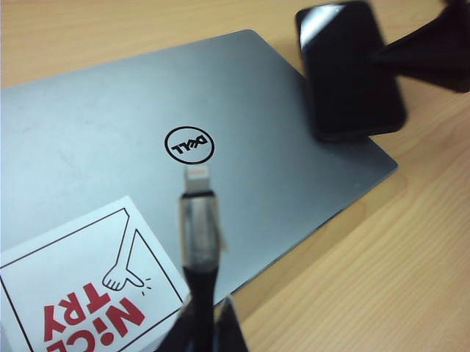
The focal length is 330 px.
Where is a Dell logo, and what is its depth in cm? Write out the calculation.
Location: (188, 144)
Edge pixels: (164, 145), (214, 145)
Span in the image = 214 - 164 = 50 px
True span: about 4.0 cm
Depth = focal length * true span / span in the image = 330 * 4.0 / 50 = 26.4 cm
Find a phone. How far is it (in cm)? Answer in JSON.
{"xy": [355, 97], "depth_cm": 30.2}
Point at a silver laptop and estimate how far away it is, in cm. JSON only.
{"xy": [101, 133], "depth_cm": 25.7}
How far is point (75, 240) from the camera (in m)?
0.206
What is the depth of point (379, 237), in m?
0.284
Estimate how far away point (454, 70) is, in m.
0.296
